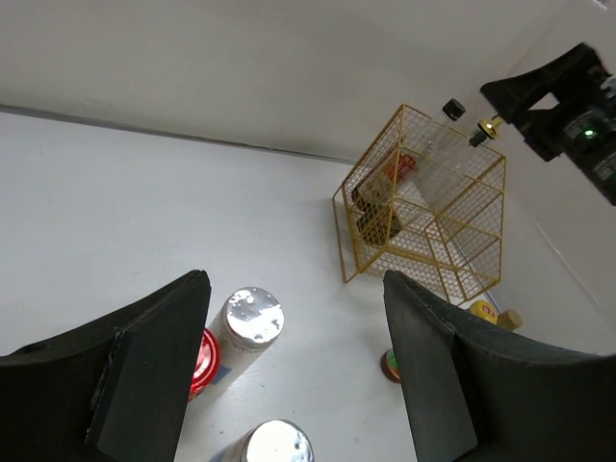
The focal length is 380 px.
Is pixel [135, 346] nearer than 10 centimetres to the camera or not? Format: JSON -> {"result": true}
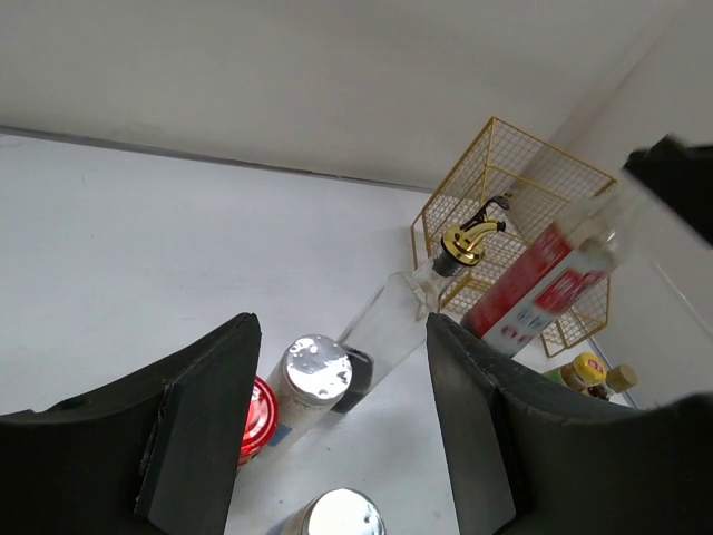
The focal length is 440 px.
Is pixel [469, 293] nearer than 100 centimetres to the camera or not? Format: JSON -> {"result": true}
